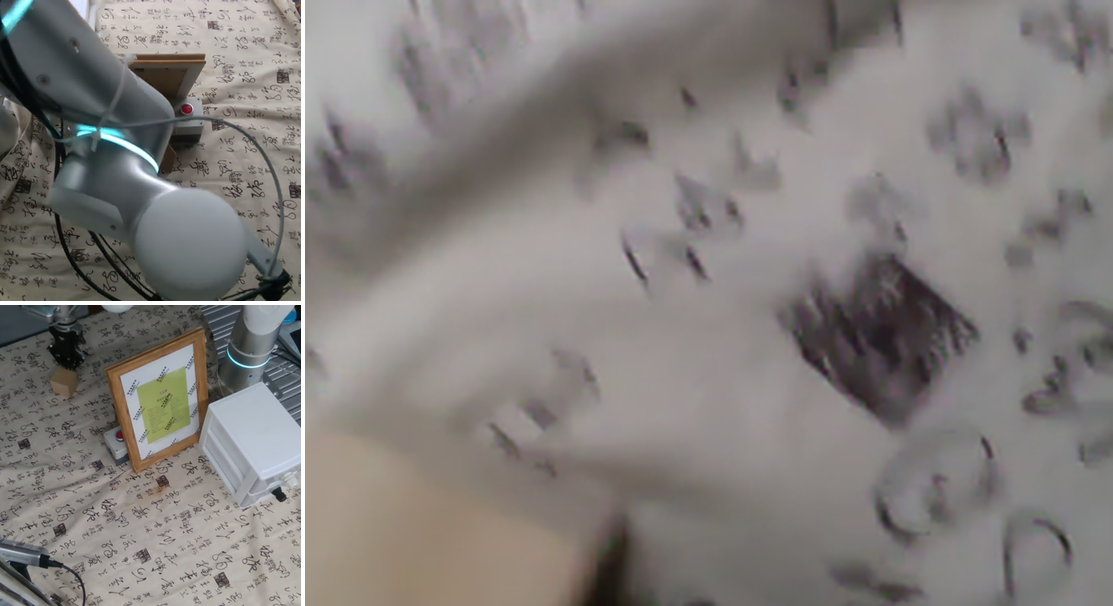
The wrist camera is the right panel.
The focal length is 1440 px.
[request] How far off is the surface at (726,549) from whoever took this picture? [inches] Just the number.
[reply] 12.4
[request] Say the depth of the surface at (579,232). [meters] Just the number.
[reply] 0.316
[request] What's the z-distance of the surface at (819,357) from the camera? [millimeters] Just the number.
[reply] 316
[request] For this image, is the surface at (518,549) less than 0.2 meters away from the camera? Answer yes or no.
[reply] no
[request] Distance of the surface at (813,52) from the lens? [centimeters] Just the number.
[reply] 31.5
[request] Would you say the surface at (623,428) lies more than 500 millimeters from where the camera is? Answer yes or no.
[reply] no
